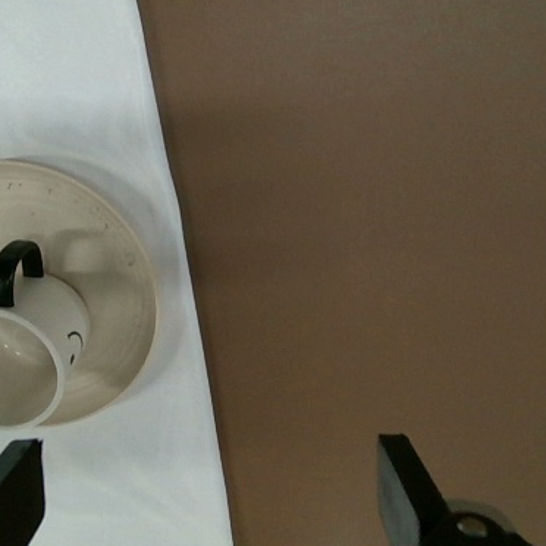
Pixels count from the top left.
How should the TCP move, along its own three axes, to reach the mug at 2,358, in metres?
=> Left 0.196 m / down 0.078 m / forward 0.312 m
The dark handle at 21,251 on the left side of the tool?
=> Yes
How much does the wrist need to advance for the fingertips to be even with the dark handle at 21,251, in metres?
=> 0.249 m
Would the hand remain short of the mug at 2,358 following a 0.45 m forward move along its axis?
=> No
